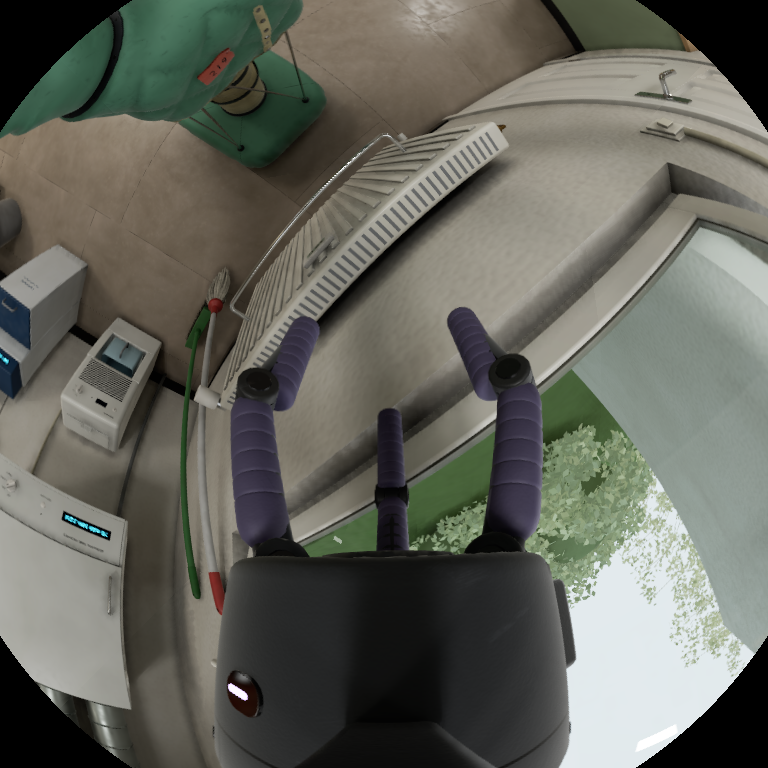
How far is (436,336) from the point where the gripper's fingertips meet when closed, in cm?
19.8

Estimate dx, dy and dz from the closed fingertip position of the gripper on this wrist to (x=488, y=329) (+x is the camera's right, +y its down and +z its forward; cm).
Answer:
(10.7, -5.0, 13.9)

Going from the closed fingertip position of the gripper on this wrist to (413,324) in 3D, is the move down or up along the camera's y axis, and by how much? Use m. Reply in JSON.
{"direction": "up", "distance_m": 0.070}

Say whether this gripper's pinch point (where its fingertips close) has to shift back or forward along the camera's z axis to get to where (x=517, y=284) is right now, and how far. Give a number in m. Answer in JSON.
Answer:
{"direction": "forward", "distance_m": 0.130}

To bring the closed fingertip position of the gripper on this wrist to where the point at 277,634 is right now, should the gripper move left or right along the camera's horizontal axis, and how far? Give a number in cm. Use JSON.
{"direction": "left", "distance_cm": 1.6}

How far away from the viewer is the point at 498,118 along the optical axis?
507mm

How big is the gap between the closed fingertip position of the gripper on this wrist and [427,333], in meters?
0.21

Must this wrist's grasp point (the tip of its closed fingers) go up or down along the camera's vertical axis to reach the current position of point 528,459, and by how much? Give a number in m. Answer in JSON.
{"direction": "down", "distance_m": 0.025}

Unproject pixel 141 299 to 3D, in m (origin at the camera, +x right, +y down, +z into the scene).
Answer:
(-1.303, -0.454, 1.034)

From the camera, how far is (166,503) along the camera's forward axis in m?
0.97

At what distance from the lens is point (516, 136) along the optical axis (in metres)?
0.40

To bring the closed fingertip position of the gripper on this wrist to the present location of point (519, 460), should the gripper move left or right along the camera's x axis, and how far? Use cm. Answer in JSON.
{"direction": "right", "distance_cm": 3.2}

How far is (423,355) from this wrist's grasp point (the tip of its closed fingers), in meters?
0.19

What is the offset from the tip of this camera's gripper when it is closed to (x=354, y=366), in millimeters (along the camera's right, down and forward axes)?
(-44, -19, 274)

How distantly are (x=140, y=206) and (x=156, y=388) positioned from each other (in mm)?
1053

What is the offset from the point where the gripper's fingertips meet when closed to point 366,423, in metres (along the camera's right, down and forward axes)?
(-0.022, 0.054, 0.201)

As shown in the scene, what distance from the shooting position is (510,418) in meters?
0.07

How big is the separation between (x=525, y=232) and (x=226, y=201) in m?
1.25

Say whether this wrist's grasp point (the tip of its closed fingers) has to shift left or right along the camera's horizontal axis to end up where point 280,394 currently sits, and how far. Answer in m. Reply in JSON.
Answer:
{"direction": "left", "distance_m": 0.035}
